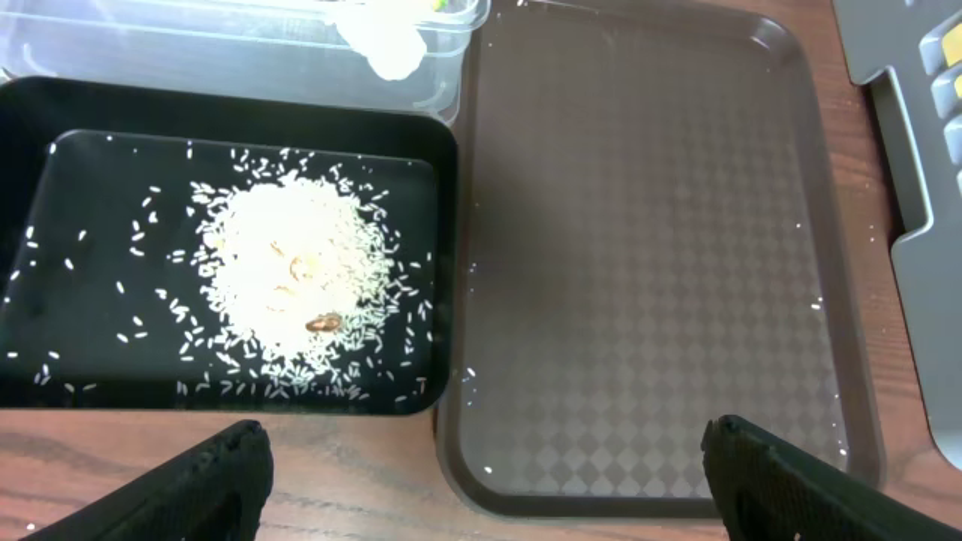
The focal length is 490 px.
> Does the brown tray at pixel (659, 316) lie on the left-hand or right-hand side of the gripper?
Right, that's it.
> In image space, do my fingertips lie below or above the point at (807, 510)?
The fingertips appear above the point at (807, 510) in the camera image.
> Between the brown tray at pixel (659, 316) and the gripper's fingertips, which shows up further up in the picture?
The brown tray at pixel (659, 316) is further up in the picture.
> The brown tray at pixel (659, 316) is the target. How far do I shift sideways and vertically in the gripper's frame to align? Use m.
It's 0.122 meters right and 0.106 meters down in the gripper's frame.
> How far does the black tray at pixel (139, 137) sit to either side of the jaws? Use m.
Maybe 0.230 meters left.
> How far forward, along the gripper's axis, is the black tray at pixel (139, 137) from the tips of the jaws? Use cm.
Close to 25.6 centimeters.
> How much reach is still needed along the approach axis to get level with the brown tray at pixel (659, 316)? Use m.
Something like 0.223 meters.
